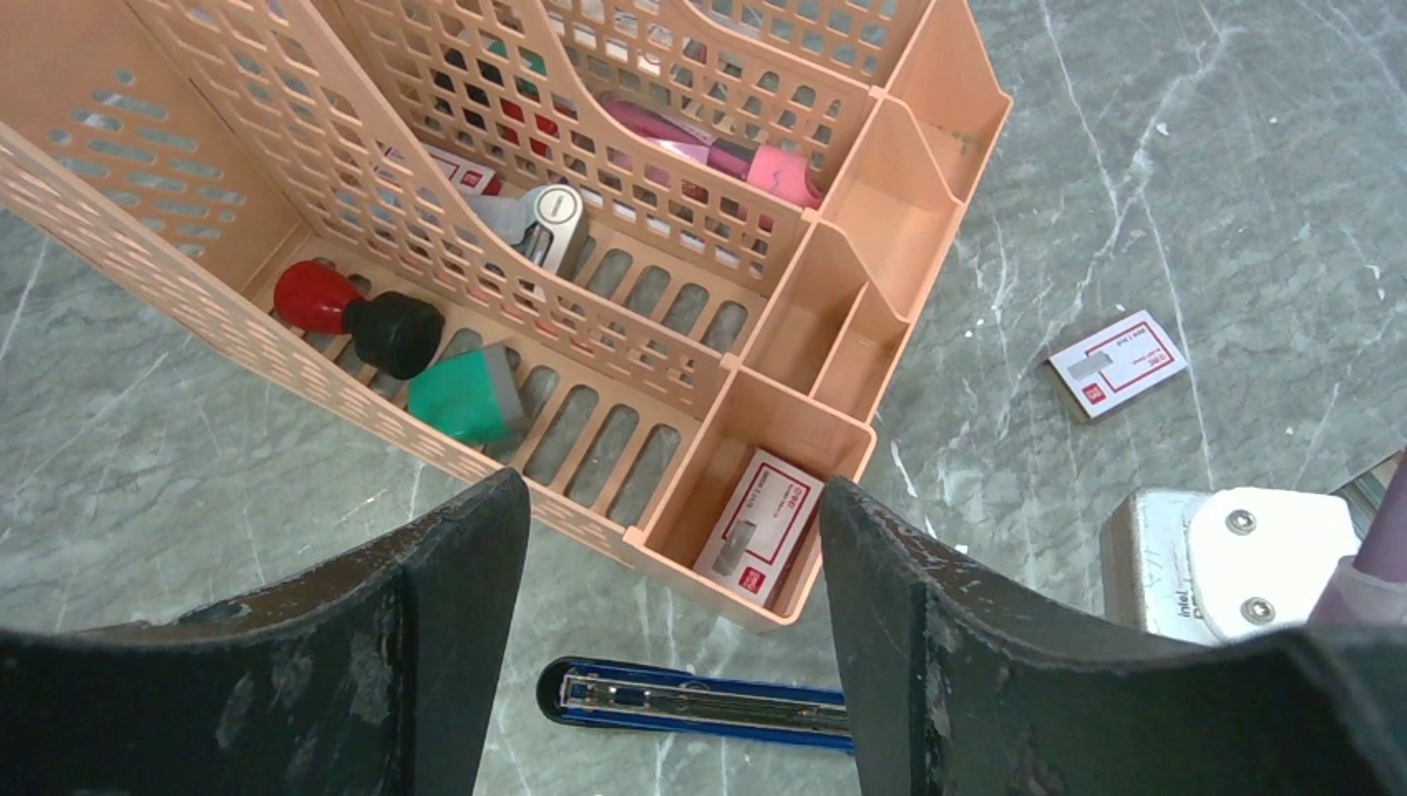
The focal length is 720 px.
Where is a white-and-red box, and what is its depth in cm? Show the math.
Location: (1125, 357)
Endpoints: (1100, 330), (1136, 393)
Apparent size = sqrt((1136 - 1100)^2 + (393 - 330)^2) = 73 px
Physical size: about 3.9 cm
Distance from the camera = focal length * physical size / apparent size = 720 * 3.9 / 73 = 38.5 cm
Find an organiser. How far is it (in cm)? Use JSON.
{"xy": [198, 165], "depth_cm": 31.5}
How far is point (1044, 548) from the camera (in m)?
0.358
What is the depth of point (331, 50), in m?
0.221
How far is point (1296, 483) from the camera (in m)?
0.374
